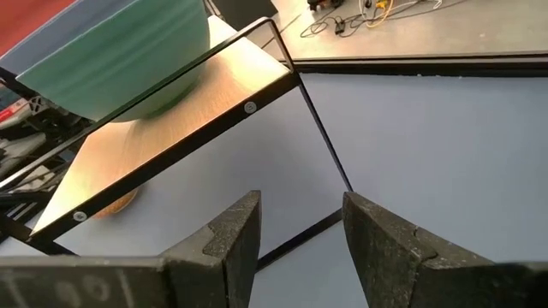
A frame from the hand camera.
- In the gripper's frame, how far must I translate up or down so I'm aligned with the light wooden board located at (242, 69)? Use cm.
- Up 4.2 cm
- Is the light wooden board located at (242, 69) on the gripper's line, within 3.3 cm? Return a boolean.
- False
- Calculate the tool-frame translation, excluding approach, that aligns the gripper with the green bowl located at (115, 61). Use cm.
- Left 11.6 cm, up 5.1 cm
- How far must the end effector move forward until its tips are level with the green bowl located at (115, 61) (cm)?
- Around 8.9 cm
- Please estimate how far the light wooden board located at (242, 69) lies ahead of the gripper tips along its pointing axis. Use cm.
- Around 13.8 cm
